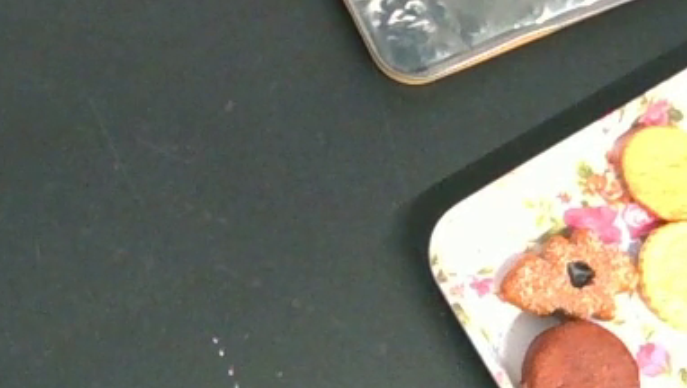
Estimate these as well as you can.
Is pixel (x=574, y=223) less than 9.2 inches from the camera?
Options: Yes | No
No
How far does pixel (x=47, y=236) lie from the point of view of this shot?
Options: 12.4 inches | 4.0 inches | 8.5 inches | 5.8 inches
12.4 inches
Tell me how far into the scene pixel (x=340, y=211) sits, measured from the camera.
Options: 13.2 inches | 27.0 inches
13.2 inches
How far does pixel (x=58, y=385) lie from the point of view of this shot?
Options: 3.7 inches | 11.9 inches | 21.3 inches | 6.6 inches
11.9 inches
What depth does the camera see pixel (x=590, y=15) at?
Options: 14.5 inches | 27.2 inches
14.5 inches
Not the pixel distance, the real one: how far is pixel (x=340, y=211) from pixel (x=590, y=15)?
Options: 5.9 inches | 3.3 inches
5.9 inches
